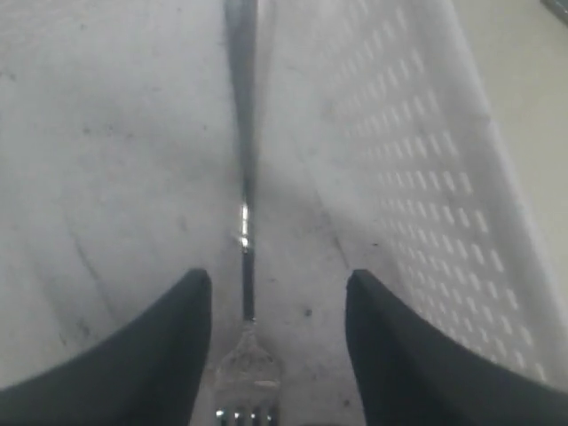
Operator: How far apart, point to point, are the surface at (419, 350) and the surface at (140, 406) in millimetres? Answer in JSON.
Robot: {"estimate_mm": 46}
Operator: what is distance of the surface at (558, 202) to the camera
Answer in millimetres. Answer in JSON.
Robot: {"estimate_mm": 196}
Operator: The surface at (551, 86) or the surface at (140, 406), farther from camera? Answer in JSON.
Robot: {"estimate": "surface at (551, 86)"}
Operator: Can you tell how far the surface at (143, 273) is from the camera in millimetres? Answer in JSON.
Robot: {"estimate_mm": 173}
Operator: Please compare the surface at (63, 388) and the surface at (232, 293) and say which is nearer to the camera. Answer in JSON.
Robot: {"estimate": "surface at (63, 388)"}
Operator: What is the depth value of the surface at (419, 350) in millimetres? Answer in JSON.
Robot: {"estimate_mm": 77}
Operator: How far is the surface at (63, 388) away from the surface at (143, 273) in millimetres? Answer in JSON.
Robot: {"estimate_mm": 116}
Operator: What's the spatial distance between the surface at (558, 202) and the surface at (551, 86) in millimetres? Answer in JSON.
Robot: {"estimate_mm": 51}
